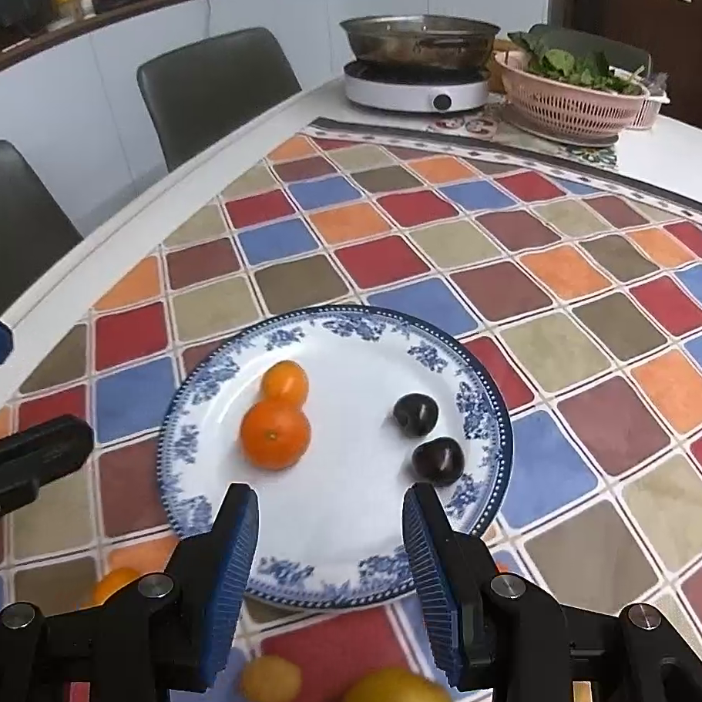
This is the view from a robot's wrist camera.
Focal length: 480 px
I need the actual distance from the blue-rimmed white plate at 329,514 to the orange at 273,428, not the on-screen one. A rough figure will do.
6 centimetres

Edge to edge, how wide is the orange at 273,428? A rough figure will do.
4 centimetres

